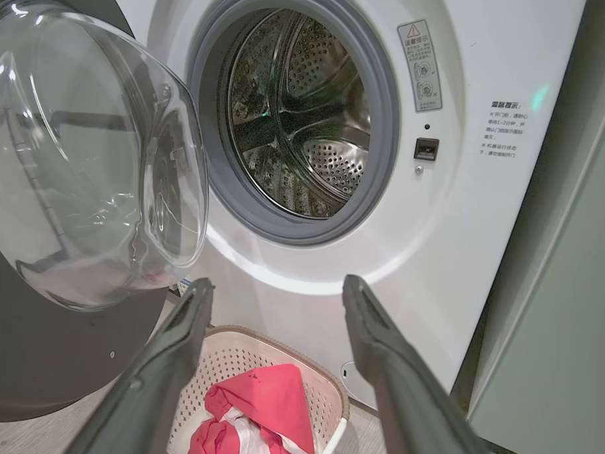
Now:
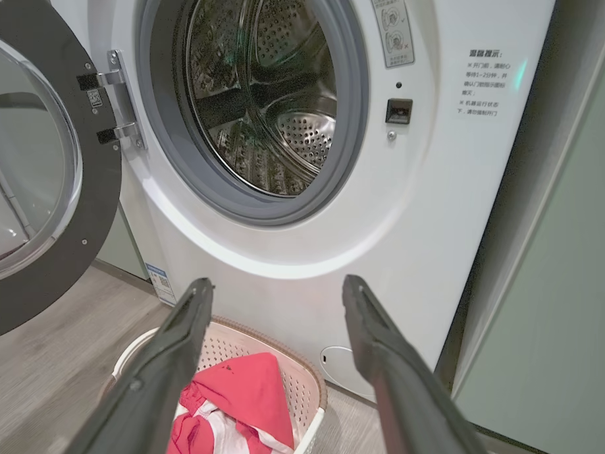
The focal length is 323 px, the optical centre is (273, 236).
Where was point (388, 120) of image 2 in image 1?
[416, 156]
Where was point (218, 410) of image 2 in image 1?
[244, 417]
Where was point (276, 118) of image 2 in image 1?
[302, 144]
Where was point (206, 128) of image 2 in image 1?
[240, 152]
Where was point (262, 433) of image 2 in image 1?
[286, 440]
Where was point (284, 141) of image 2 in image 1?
[309, 166]
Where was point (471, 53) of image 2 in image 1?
[493, 104]
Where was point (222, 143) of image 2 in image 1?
[252, 165]
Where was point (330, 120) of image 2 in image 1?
[354, 148]
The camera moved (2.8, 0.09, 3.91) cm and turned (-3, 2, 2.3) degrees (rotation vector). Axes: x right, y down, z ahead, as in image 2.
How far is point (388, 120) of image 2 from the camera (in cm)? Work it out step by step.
Match in image 1: (416, 156)
Lens distortion: small
With the camera's turn undone = (416, 156) rotated by (3, -2, -2.3) degrees = (401, 134)
Shift in y = 134 - 120 = 14 px
Pixels from centre = 134 - 236 = -102 px
Depth = (focal length × move down - pixels from centre × move ahead) / shift = (323 × 0.09 - (-102) × 3.91) / 14 = (29.07 - (-398.82)) / 14 = 427.89 / 14 = 30.6 cm
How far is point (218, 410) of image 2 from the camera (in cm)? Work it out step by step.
Match in image 1: (244, 417)
Lens distortion: small
With the camera's turn undone = (244, 417) rotated by (3, -2, -2.3) degrees = (240, 397)
Shift in x = 240 - 218 = 22 px
Pixels from centre = 240 - 273 = -33 px
Depth = (focal length × move right - pixels from centre × move ahead) / shift = (323 × 2.8 - (-33) × 3.91) / 22 = (904.4 - (-129.03)) / 22 = 1033.43 / 22 = 47.0 cm
